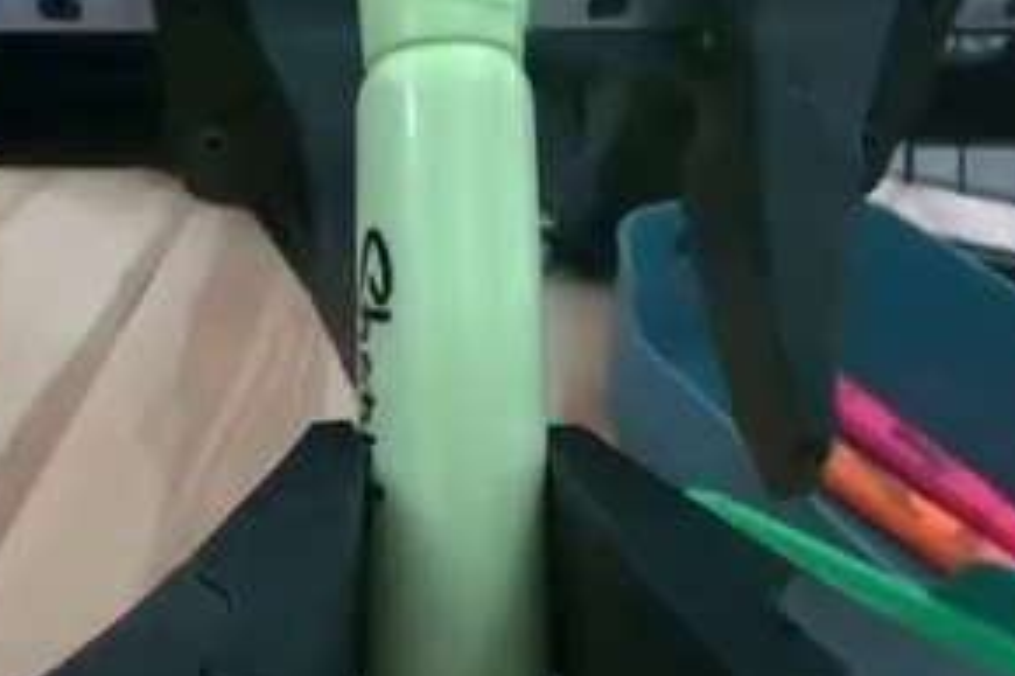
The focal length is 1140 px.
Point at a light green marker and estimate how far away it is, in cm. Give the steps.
Location: (446, 229)
Opposite edges: (357, 340), (539, 334)
Size in the image = √((539 - 357)² + (340 - 334)²) = 182 px
Real size ≈ 1.6 cm
Depth = focal length · real size / size in the image = 1140 · 1.6 / 182 = 10.0 cm
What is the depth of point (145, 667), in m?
0.062
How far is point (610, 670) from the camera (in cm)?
8.3
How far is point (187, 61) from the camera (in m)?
0.143
